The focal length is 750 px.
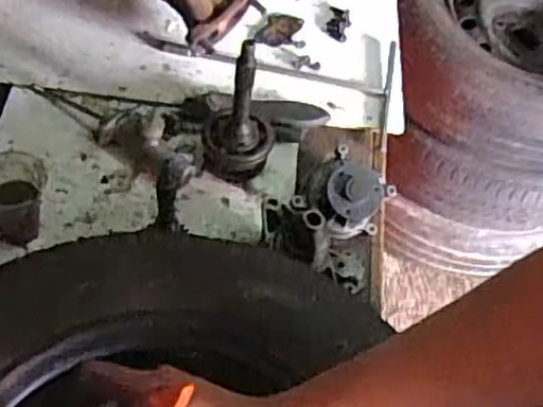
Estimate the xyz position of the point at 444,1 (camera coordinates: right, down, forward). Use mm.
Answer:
(305, -355, 1316)

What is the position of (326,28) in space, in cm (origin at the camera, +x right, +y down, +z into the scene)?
(7.6, -24.4, 103.9)

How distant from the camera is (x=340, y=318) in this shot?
2.100 ft

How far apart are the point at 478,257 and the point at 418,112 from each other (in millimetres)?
371

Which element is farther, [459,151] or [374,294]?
[459,151]

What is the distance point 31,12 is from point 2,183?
0.34 m

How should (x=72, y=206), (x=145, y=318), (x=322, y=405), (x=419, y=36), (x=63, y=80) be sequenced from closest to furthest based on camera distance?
(x=322, y=405) → (x=145, y=318) → (x=72, y=206) → (x=63, y=80) → (x=419, y=36)

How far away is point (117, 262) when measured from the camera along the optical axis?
64.9cm

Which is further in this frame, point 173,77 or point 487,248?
point 487,248

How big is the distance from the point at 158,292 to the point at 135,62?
42.0cm

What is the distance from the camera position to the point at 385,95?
979 millimetres

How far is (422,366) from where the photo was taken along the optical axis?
0.47 metres

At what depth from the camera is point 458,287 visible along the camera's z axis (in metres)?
1.62

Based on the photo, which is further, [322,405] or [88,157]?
[88,157]

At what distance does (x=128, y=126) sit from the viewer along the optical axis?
34.05 inches

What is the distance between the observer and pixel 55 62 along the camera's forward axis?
0.95m

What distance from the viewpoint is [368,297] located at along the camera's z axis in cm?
82.3

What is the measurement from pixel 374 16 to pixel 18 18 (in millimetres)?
496

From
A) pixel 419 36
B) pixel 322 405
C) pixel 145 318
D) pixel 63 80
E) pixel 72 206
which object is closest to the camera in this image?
pixel 322 405

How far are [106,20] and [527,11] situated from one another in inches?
32.46

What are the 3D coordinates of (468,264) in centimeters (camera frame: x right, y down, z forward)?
(40.0, 12.4, 152.5)

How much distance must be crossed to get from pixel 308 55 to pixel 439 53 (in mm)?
347

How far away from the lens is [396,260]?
1589mm
